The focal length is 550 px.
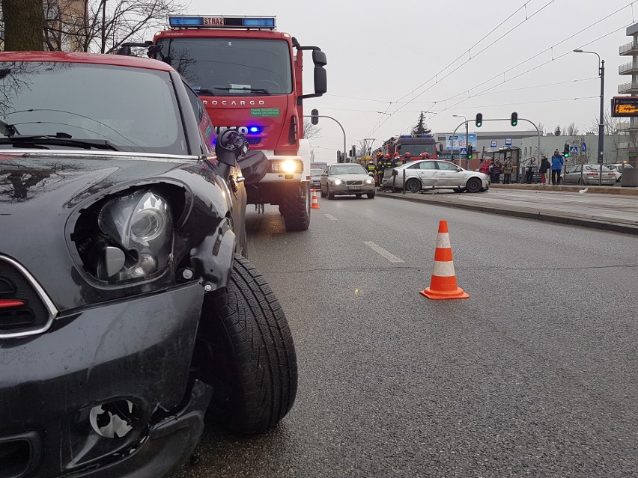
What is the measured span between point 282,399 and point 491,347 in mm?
1748

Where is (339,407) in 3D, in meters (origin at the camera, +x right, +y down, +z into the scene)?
(0.09, 0.76, 2.49)

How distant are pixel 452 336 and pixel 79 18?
856 inches

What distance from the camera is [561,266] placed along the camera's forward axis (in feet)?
20.0

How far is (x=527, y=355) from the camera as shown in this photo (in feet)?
10.4

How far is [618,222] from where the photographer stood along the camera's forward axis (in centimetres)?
938

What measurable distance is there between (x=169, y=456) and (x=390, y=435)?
1.00 metres

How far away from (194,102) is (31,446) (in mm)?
2577

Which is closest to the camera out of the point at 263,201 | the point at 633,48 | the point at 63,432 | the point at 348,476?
the point at 63,432

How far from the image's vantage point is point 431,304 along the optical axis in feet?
14.5

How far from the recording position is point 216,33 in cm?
833

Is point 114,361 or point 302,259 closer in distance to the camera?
point 114,361

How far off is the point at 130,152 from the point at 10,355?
127cm

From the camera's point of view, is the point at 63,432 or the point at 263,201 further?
the point at 263,201

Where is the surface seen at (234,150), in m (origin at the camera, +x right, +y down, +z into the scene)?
(-0.47, -0.50, 3.09)

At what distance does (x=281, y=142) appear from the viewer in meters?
7.99

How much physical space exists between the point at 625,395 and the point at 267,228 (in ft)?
27.8

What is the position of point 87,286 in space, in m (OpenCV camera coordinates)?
(-0.60, 0.12, 1.43)

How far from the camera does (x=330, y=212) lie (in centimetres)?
1464

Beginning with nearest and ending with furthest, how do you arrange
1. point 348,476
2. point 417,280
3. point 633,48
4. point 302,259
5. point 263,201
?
point 348,476 < point 417,280 < point 302,259 < point 263,201 < point 633,48

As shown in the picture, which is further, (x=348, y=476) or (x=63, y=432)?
(x=348, y=476)

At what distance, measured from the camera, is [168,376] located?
1519 mm

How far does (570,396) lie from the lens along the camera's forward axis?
2.60m
